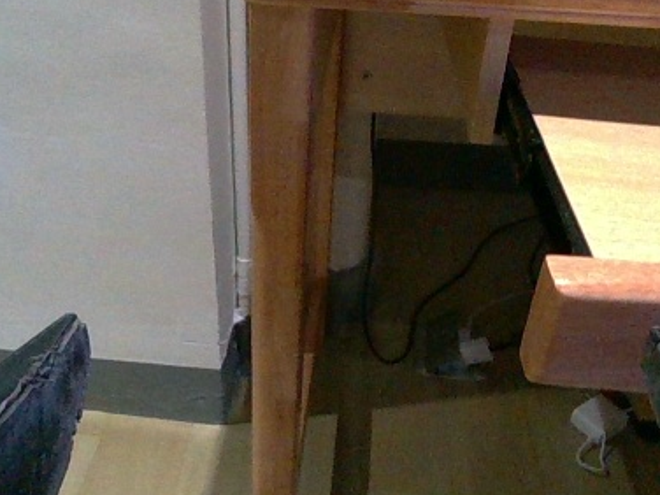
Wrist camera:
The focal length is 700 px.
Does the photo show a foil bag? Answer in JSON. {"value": false}
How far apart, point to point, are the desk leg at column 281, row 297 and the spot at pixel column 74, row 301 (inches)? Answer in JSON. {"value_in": 19.1}
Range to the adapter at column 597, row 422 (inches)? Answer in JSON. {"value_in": 40.2}
